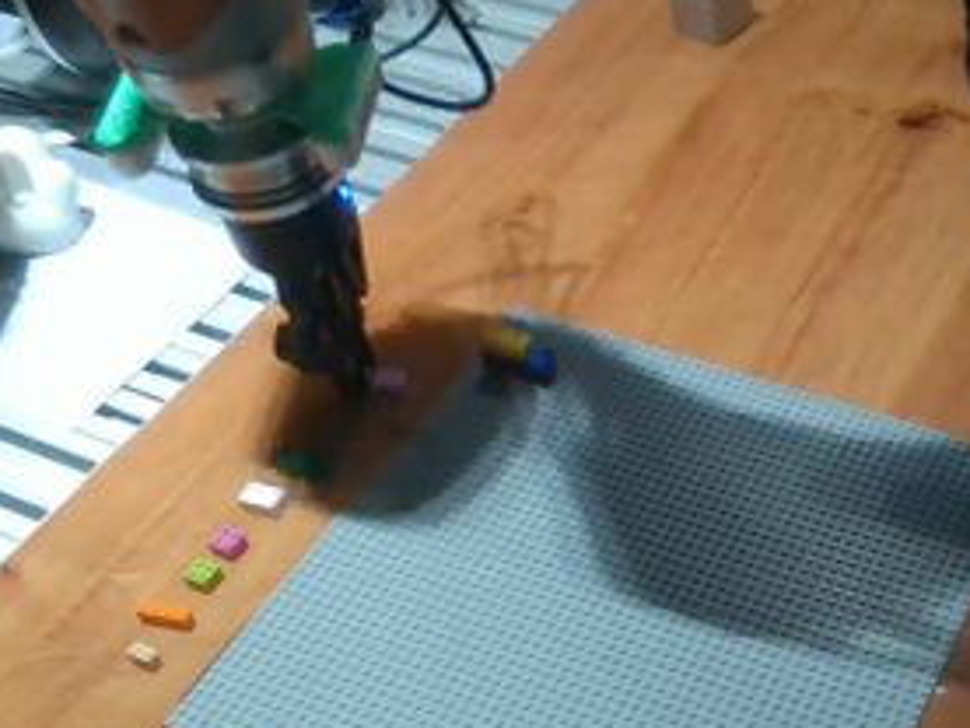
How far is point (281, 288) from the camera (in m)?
0.948
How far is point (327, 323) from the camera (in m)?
0.995
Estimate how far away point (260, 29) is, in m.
0.804
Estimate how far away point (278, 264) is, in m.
0.933
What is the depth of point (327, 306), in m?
0.978
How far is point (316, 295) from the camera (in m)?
0.961
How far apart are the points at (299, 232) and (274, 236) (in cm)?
1.4
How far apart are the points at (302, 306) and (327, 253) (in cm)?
3.9
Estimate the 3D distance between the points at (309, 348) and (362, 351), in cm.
12.0
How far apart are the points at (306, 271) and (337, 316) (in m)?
0.053
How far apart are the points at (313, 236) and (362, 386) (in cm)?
14.3
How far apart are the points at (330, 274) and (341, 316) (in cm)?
3.0
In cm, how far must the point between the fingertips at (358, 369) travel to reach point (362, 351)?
1.4
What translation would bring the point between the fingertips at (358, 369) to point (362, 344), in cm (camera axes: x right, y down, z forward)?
0.2, -1.6, 0.1
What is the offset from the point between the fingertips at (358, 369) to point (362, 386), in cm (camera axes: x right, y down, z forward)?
0.7, 1.3, -1.9
